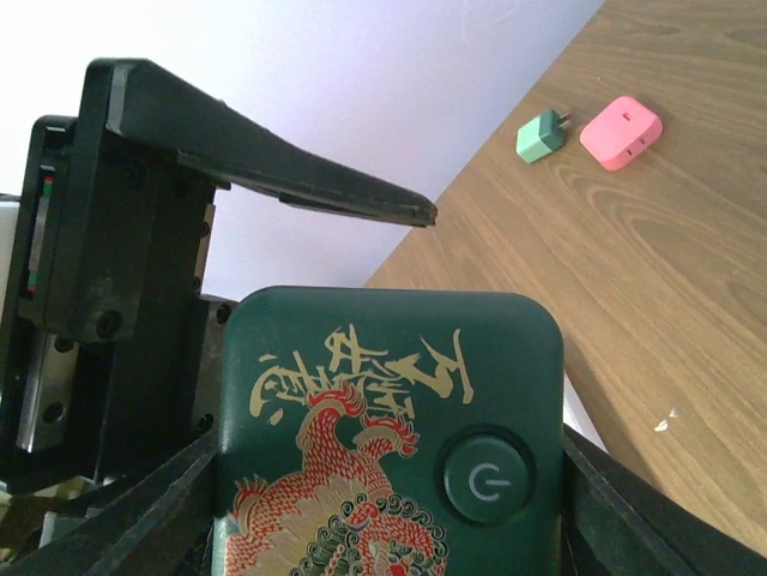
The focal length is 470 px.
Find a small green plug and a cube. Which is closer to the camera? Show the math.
Small green plug: pixel (542, 136), depth ≈ 48.6 cm
Cube: pixel (394, 360), depth ≈ 7.4 cm
Comparison: 7.4 < 48.6
Answer: cube
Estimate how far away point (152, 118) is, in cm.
10.4
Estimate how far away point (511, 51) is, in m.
0.609
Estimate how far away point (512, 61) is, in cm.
61.6
